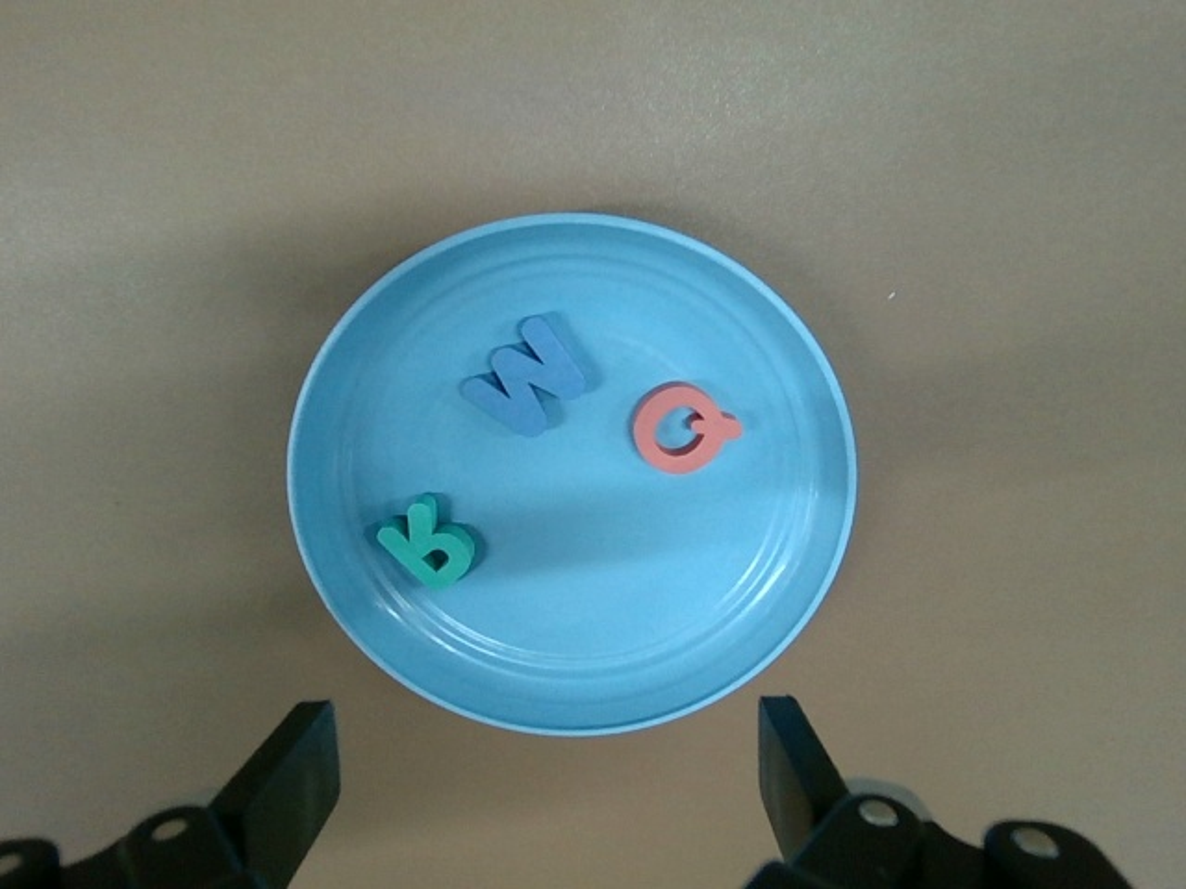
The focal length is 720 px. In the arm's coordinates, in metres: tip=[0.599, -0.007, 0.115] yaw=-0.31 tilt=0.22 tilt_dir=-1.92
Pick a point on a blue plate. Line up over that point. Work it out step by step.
Blue plate: pixel (627, 591)
Spot straight below the gripper: (567, 504)
Error right in the image ≈ 0.022 m
Error up in the image ≈ -0.037 m
Image right, in the arm's axes = (cos(yaw), sin(yaw)) = (cos(-0.31), sin(-0.31)) = (0.952, -0.305)
Image up, in the arm's axes = (-sin(yaw), cos(yaw)) = (0.305, 0.952)
Move = error right × image right + error up × image up = 0.022 × (0.952, -0.305) + (-0.037) × (0.305, 0.952) = (0.010, -0.042) m
New position = tip + move = (0.599, -0.007) + (0.010, -0.042) = (0.609, -0.049) m
Distance to move = √(0.010² + (-0.042)²) = 0.043 m
Lined up before the move (within 0.02 m)? 0.043 ≥ 0.02, so no
